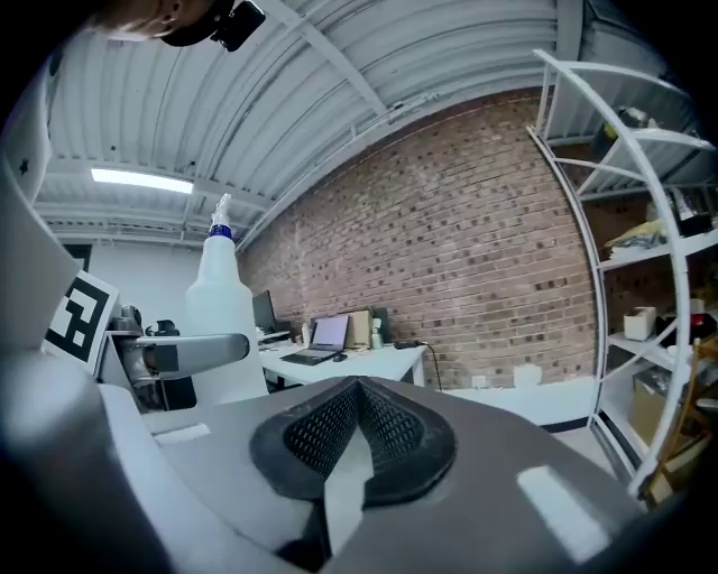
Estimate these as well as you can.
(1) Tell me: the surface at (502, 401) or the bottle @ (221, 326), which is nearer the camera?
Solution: The bottle @ (221, 326).
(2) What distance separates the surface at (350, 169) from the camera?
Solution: 56.7 inches.
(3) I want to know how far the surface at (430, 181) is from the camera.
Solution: 41.0 inches.
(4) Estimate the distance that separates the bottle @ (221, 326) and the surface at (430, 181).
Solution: 54.2 inches.
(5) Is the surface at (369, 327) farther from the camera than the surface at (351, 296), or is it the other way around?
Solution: The surface at (351, 296).
